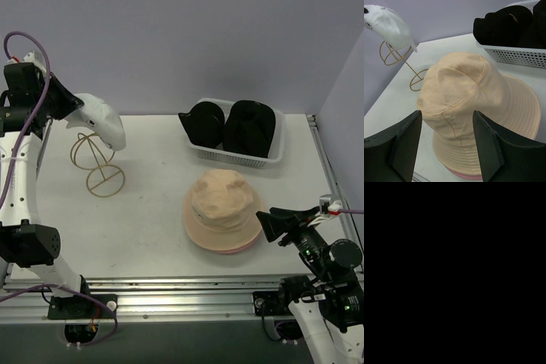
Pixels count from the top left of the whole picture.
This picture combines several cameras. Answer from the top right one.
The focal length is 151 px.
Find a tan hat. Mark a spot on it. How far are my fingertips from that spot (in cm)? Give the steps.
Where the fingertips would meet: at (444, 110), depth ≈ 14.9 cm
Tan hat: at (467, 96), depth ≈ 23.4 cm
Forward = object depth − fingertip depth = 23.4 − 14.9 = 8.5 cm
Right of the fingertips ≈ 3.4 cm
Down from the fingertips ≈ -1.1 cm
Distance = √(forward² + right² + down²) = √(8.5² + 3.4² + (-1.1)²) = 9.2 cm
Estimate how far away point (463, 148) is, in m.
0.27
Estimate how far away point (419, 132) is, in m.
0.14
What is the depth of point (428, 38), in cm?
101.3
